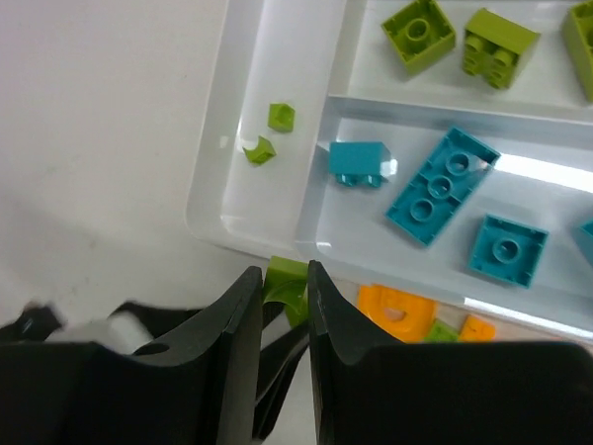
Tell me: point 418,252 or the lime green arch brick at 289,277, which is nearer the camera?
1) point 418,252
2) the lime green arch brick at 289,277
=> 2) the lime green arch brick at 289,277
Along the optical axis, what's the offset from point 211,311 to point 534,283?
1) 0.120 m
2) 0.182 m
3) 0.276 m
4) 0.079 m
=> 1) 0.120 m
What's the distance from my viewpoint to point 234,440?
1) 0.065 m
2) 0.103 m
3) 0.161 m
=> 2) 0.103 m
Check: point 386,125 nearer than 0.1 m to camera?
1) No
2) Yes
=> 1) No
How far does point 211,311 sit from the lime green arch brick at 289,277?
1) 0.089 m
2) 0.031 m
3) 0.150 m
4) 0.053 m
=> 4) 0.053 m
